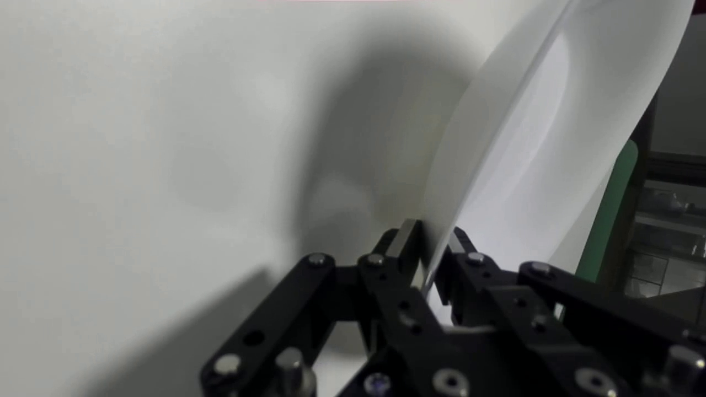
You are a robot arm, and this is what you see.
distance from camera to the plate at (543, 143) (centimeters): 23
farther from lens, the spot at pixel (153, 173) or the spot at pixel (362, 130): spot at pixel (362, 130)
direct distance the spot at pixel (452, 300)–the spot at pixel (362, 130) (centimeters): 7
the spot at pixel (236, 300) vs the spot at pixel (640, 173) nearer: spot at pixel (236, 300)
